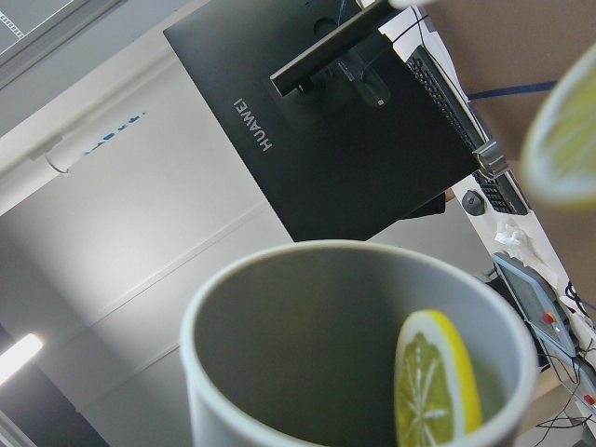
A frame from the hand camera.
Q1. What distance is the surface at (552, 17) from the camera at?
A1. About 39.9 centimeters

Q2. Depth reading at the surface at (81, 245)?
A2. About 271.7 centimeters

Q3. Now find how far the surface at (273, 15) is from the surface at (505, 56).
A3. About 42.3 centimeters

